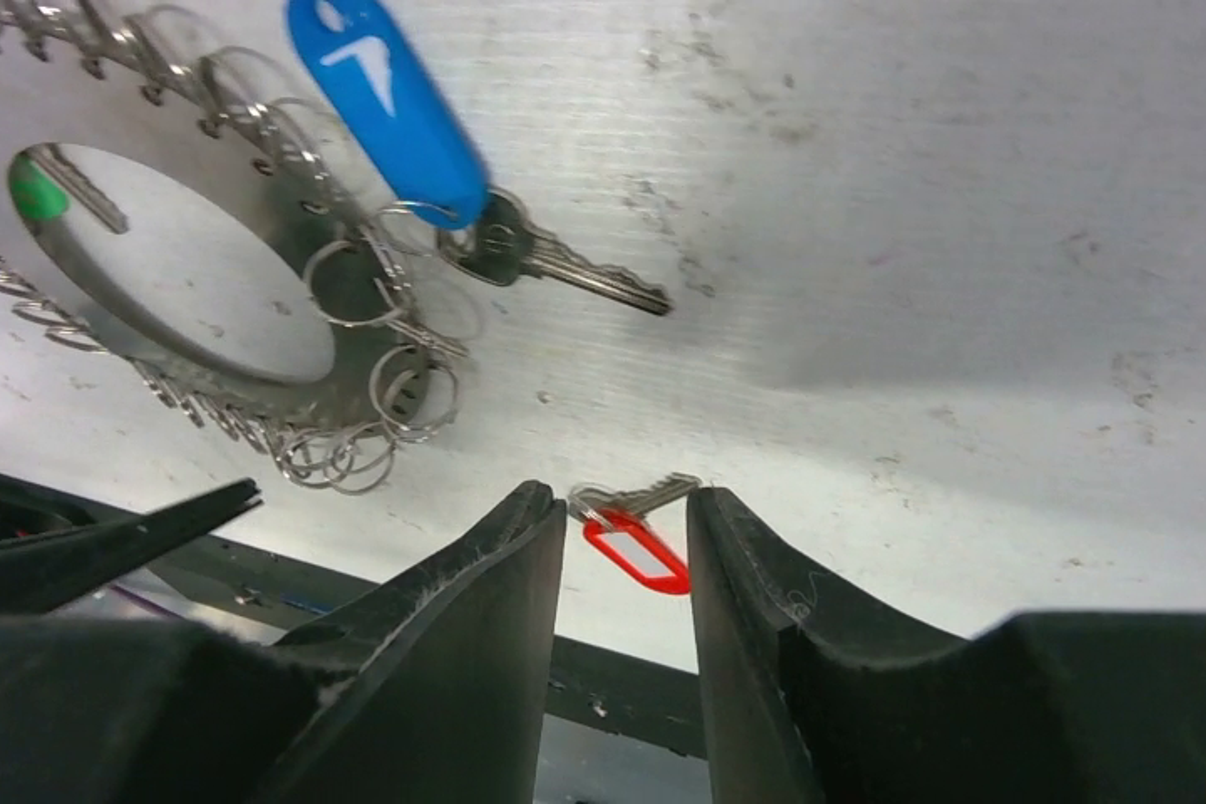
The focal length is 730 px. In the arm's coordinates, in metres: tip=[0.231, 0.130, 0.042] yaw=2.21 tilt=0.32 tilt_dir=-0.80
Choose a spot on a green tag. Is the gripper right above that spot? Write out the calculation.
Green tag: pixel (42, 201)
Spot straight below the gripper: (667, 372)
Error right in the image ≈ -0.173 m
Error up in the image ≈ 0.009 m
Image right, in the arm's axes = (cos(yaw), sin(yaw)) = (cos(2.21), sin(2.21)) = (-0.597, 0.803)
Image up, in the arm's axes = (-sin(yaw), cos(yaw)) = (-0.803, -0.597)
Move = error right × image right + error up × image up = -0.173 × (-0.597, 0.803) + 0.009 × (-0.803, -0.597) = (0.096, -0.144) m
New position = tip + move = (0.231, 0.130) + (0.096, -0.144) = (0.327, -0.014) m
Length of the move = √(0.096² + (-0.144)²) = 0.173 m
Lined up (within 0.02 m)? 0.173 ≥ 0.02, so no
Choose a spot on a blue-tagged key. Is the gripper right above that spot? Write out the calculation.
Blue-tagged key: pixel (352, 49)
Spot straight below the gripper: (667, 372)
Error right in the image ≈ -0.060 m
Error up in the image ≈ 0.067 m
Image right, in the arm's axes = (cos(yaw), sin(yaw)) = (cos(2.21), sin(2.21)) = (-0.597, 0.803)
Image up, in the arm's axes = (-sin(yaw), cos(yaw)) = (-0.803, -0.597)
Move = error right × image right + error up × image up = -0.060 × (-0.597, 0.803) + 0.067 × (-0.803, -0.597) = (-0.018, -0.088) m
New position = tip + move = (0.231, 0.130) + (-0.018, -0.088) = (0.213, 0.042) m
Length of the move = √((-0.018)² + (-0.088)²) = 0.090 m
Lined up (within 0.02 m)? 0.090 ≥ 0.02, so no
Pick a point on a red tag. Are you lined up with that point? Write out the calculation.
Red tag: pixel (628, 543)
Spot straight below the gripper: (667, 372)
Error right in the image ≈ -0.008 m
Error up in the image ≈ -0.084 m
Image right, in the arm's axes = (cos(yaw), sin(yaw)) = (cos(2.21), sin(2.21)) = (-0.597, 0.803)
Image up, in the arm's axes = (-sin(yaw), cos(yaw)) = (-0.803, -0.597)
Move = error right × image right + error up × image up = -0.008 × (-0.597, 0.803) + (-0.084) × (-0.803, -0.597) = (0.072, 0.044) m
New position = tip + move = (0.231, 0.130) + (0.072, 0.044) = (0.303, 0.174) m
Length of the move = √(0.072² + 0.044²) = 0.084 m
Lined up (within 0.02 m)? 0.084 ≥ 0.02, so no
